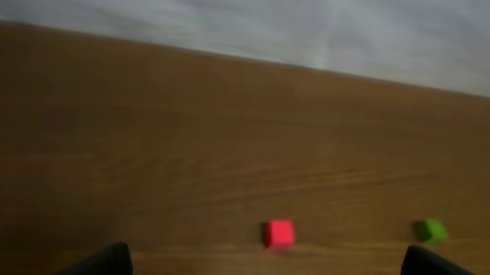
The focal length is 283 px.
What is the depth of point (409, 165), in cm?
49.1
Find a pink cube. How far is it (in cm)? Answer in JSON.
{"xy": [280, 234], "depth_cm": 32.5}
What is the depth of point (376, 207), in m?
0.41
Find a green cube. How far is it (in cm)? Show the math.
Position in the image: (432, 230)
Edges: (413, 231), (447, 231)
Apparent size = 447 - 413 = 34 px
Real size ~ 4.8 cm
Depth = focal length * real size / apparent size = 283 * 4.8 / 34 = 40.0 cm
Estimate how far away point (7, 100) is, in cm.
38.8
